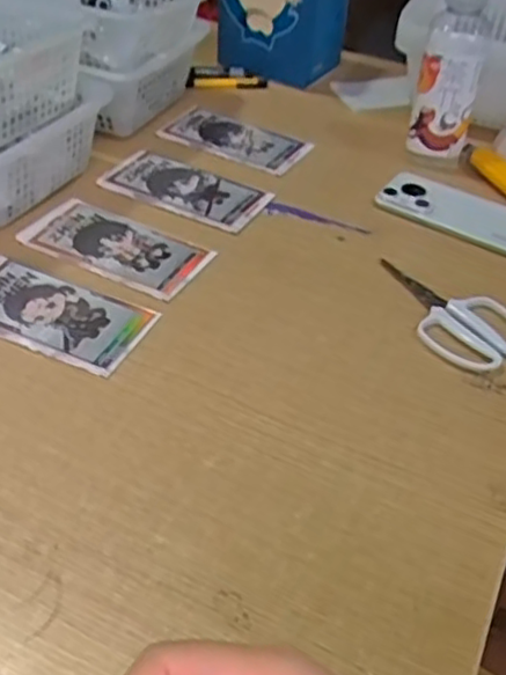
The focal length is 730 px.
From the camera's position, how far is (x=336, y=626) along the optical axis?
41.1 cm

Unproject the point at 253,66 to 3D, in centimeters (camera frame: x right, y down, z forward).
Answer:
(0.0, -37.1, 100.8)

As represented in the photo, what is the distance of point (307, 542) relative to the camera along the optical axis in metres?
0.450

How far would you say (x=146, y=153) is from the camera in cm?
81.0

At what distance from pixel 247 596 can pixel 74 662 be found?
0.102 metres

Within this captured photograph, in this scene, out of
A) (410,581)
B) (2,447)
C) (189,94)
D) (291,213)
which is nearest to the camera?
(410,581)

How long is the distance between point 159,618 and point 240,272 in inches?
13.09

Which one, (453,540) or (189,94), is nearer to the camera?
(453,540)

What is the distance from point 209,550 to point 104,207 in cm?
40.3

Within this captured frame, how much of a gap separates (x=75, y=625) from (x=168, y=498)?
0.323 ft

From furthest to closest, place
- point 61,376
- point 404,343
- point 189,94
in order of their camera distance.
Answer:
point 189,94 → point 404,343 → point 61,376

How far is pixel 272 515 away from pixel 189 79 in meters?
0.669

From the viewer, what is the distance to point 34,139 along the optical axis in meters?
0.678

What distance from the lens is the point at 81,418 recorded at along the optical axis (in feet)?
1.691

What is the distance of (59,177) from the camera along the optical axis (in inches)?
28.87

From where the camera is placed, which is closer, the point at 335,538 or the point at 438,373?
the point at 335,538

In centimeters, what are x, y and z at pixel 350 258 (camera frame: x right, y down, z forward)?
(9.1, -7.4, 68.6)

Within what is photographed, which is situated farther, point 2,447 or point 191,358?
point 191,358

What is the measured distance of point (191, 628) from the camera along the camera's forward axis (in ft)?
1.336

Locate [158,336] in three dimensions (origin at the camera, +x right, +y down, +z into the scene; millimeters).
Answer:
(-77, -1, 587)

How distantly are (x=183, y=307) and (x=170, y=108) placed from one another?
1.289 feet

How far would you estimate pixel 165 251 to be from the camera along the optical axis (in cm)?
66.9

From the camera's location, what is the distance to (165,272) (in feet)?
2.110
